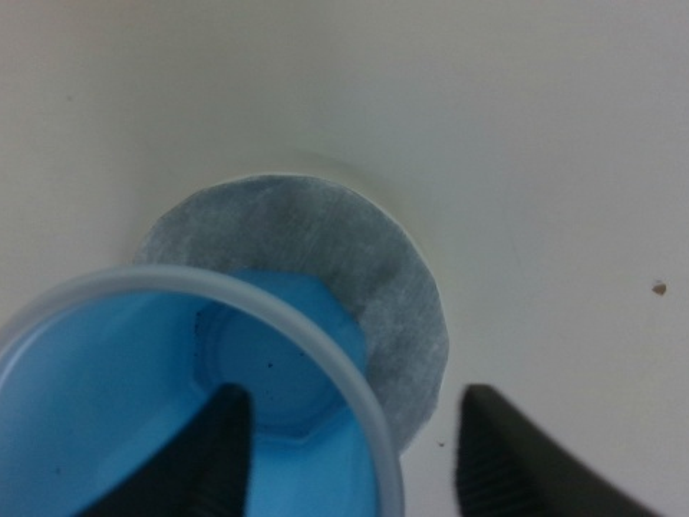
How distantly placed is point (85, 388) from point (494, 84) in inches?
5.16

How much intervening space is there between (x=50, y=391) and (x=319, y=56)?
11.0 cm

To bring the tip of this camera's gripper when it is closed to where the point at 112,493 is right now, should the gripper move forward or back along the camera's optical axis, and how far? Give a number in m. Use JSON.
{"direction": "back", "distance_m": 0.039}

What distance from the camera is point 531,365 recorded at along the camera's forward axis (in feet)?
0.583

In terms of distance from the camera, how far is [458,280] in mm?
176

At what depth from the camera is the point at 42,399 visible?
0.166 metres

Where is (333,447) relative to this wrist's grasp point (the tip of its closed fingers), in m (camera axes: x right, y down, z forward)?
(-0.005, 0.020, 0.057)

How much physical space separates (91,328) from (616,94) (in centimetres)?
14.6

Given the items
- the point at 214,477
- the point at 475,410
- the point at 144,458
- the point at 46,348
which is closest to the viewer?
the point at 144,458

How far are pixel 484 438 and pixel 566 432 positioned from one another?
0.229ft

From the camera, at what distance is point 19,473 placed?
16.8 centimetres

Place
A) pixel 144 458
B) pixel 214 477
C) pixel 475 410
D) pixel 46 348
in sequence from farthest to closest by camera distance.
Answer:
pixel 46 348
pixel 475 410
pixel 214 477
pixel 144 458

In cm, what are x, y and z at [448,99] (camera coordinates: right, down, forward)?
(2.7, -4.1, 16.8)

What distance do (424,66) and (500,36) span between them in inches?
0.79

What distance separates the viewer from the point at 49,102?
0.165m

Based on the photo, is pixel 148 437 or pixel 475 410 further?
pixel 148 437

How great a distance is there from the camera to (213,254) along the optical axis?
0.169 meters

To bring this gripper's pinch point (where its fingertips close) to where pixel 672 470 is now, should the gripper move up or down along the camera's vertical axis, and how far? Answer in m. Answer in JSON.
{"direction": "down", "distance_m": 0.025}

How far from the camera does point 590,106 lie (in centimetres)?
16.7

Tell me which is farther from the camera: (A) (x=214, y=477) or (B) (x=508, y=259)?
(B) (x=508, y=259)

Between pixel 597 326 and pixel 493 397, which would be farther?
pixel 597 326

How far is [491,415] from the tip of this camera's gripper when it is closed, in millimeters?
24

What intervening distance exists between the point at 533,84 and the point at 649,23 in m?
0.030

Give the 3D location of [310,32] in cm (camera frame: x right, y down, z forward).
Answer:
(-0.9, -5.7, 16.5)

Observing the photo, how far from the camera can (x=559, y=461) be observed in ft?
0.295

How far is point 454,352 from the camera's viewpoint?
179 mm

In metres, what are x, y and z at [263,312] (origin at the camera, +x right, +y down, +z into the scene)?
(-0.021, 0.014, 0.166)
